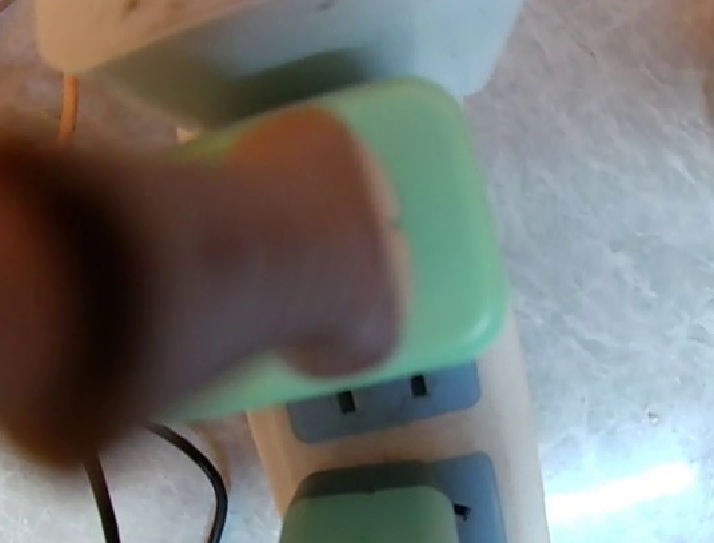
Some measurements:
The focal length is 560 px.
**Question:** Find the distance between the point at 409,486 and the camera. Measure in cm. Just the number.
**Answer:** 9.0

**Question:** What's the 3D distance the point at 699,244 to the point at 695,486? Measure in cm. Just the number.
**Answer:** 6.3

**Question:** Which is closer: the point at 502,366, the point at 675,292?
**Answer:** point at 502,366

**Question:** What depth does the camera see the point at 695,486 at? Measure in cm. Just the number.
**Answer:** 11.9

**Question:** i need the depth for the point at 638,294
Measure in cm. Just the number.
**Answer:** 11.8

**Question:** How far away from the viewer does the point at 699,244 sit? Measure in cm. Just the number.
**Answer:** 11.6

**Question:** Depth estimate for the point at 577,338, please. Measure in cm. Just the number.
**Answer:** 11.9

